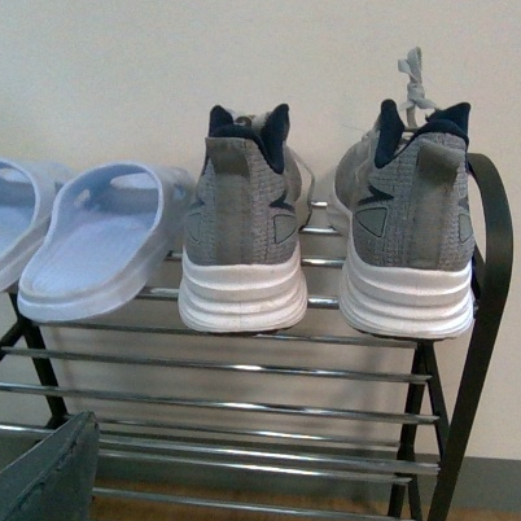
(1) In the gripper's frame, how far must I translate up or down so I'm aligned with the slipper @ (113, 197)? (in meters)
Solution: down 0.056 m
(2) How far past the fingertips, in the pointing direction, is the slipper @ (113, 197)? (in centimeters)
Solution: 32.8 cm
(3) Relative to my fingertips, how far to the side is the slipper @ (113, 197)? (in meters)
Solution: left 0.135 m
